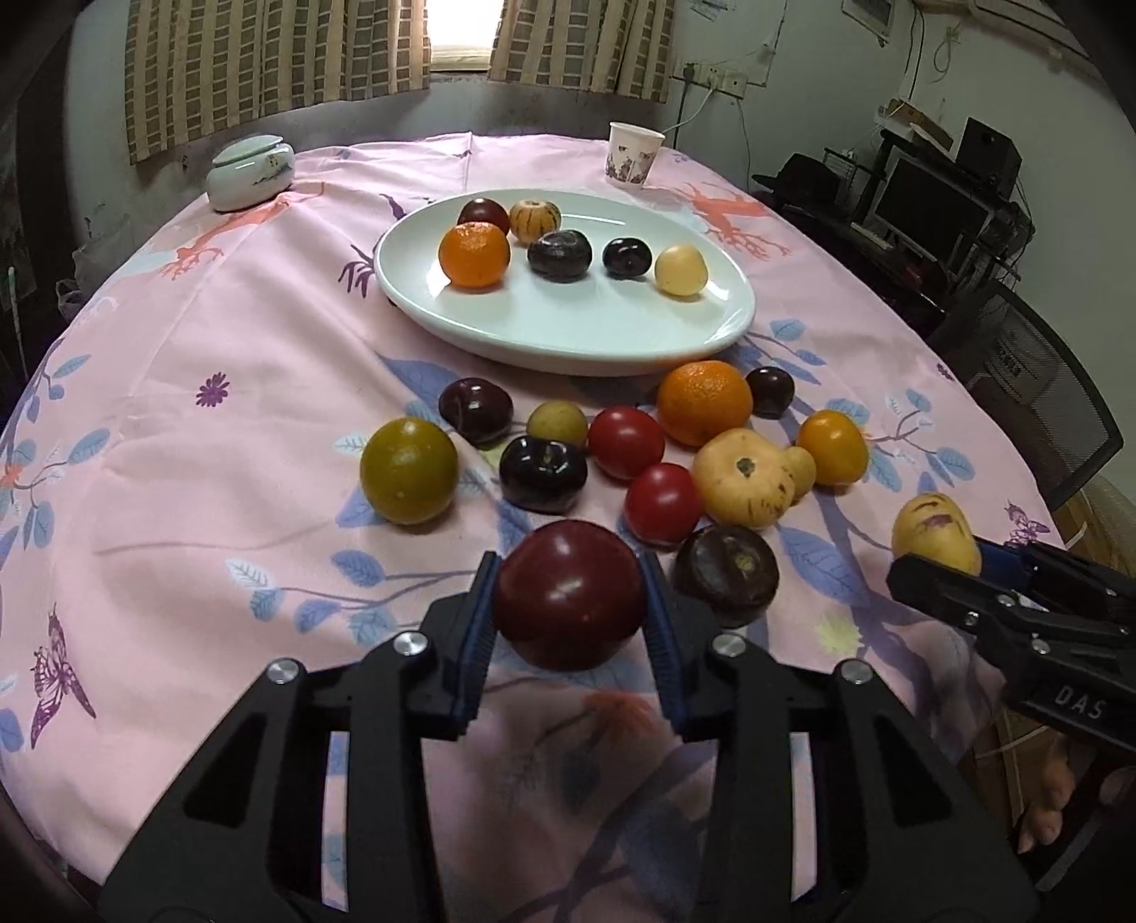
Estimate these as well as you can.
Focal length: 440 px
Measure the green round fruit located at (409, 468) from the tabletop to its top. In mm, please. 32 mm
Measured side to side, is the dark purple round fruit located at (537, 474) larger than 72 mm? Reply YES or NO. NO
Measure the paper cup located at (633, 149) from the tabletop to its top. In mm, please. 77 mm
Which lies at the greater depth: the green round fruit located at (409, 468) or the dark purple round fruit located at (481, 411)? The dark purple round fruit
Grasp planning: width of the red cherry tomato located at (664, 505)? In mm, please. 30 mm
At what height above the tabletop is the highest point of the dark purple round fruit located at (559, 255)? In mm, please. 26 mm
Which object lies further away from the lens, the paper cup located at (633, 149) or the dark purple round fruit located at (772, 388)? The paper cup
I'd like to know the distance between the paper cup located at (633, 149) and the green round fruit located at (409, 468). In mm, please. 503 mm
